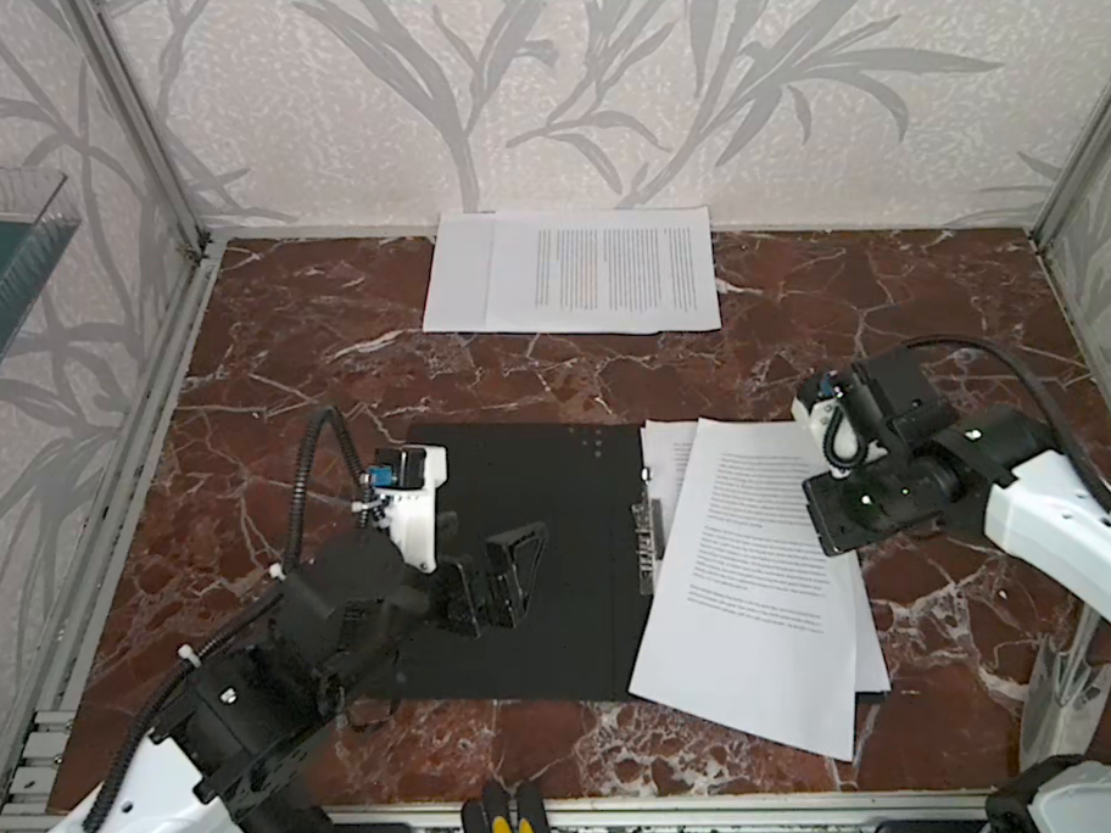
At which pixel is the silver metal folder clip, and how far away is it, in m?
(645, 514), 0.960 m
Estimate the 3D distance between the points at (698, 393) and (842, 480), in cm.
32.9
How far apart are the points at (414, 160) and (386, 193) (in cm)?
7.4
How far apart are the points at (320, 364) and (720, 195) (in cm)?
57.8
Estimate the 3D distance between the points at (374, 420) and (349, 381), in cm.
6.8
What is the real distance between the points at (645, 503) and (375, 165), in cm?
57.4
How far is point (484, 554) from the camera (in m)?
0.661
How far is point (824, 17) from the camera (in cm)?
103.8
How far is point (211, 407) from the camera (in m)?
1.057
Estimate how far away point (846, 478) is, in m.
0.751
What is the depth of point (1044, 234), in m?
1.263
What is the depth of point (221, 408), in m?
1.055
